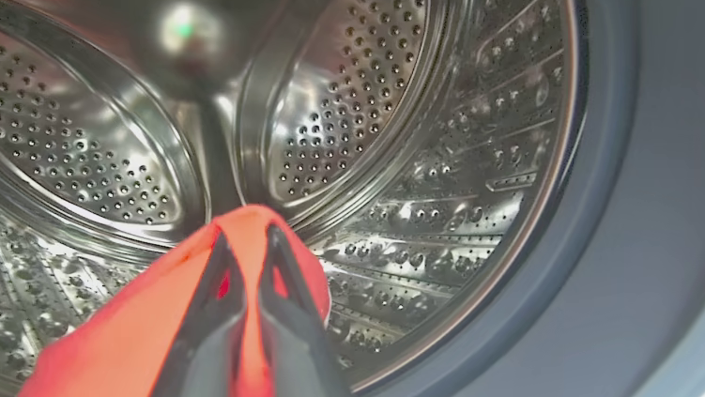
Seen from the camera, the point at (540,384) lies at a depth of 208 millimeters.
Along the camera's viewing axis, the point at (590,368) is 189 millimeters out.
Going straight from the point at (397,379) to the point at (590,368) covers 107 millimeters.
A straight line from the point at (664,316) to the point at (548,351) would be 56 millimeters long.
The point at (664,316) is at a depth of 164 millimeters.
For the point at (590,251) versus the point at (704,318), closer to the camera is the point at (704,318).
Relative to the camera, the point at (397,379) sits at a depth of 266 millimeters.
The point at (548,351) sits 210 millimeters from the camera.
